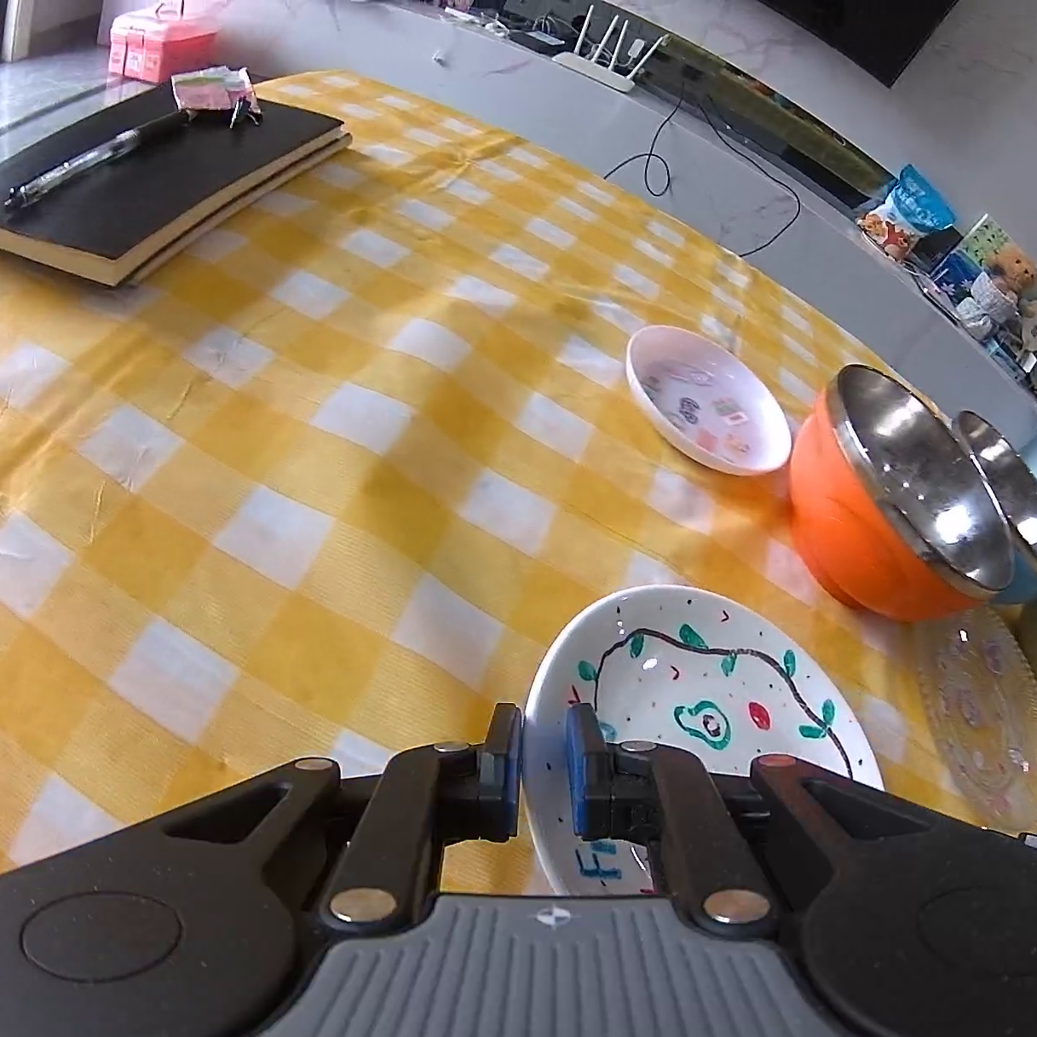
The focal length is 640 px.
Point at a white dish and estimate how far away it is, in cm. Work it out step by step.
Location: (693, 390)
Opposite edges: (635, 332), (773, 470)
Apparent span = √((773 − 635)² + (470 − 332)²) = 195 px
Actual span ≈ 9.5 cm
Distance = focal length × actual span ÷ apparent span = 640 × 9.5 ÷ 195 = 31.2 cm
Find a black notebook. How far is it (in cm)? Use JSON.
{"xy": [120, 217], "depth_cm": 18.6}
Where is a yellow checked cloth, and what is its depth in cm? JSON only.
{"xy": [295, 494], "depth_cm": 18.6}
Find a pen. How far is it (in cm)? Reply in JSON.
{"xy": [96, 155], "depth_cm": 19.1}
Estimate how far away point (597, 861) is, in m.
0.15
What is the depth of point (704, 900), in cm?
6.0
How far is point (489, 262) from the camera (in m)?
0.30
